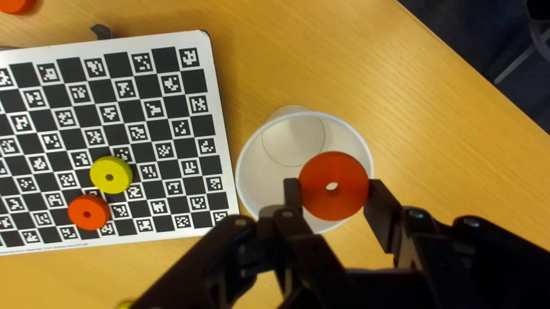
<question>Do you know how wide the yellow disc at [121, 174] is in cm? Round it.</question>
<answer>4 cm</answer>
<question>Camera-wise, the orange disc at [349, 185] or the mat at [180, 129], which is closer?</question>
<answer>the orange disc</answer>
